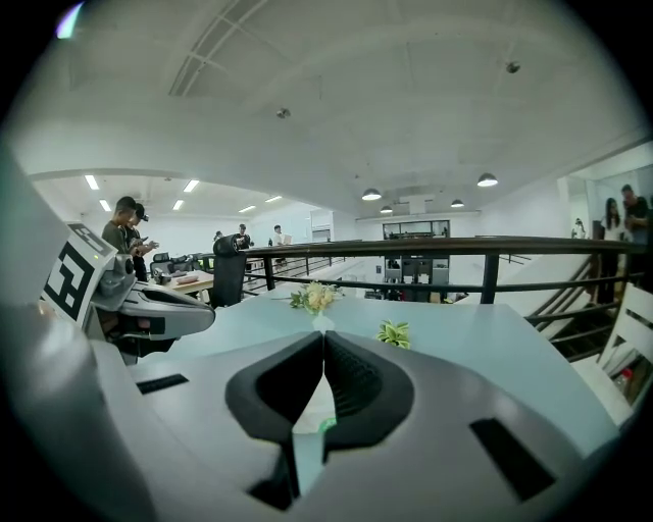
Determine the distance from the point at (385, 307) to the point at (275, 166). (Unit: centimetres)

around 340.2 centimetres

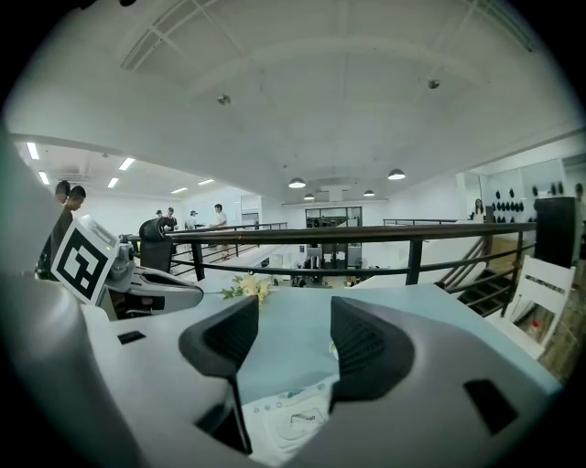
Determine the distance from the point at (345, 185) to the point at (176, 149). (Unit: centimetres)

around 579.6 centimetres

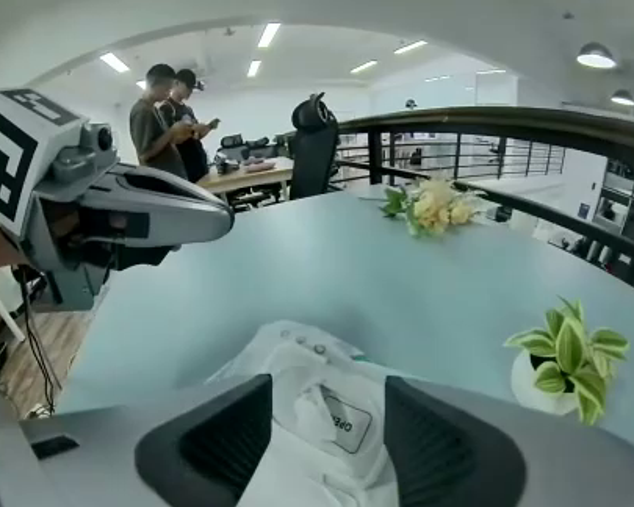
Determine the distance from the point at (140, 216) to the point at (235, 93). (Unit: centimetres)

around 627.3 centimetres

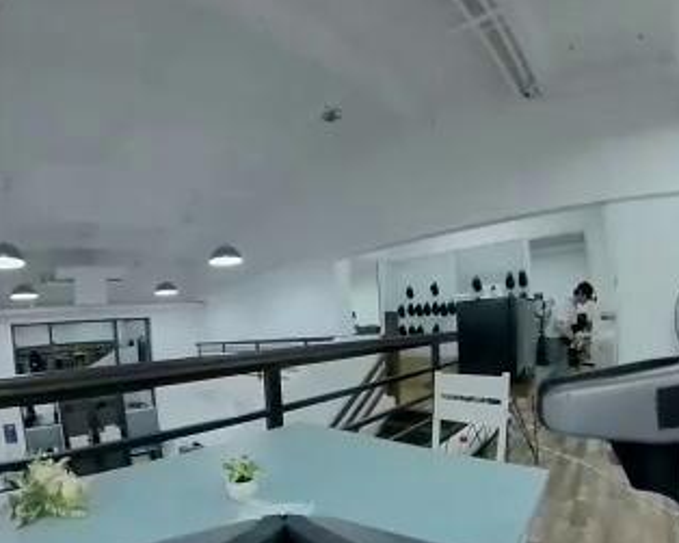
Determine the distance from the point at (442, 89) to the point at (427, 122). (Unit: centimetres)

around 57.4 centimetres

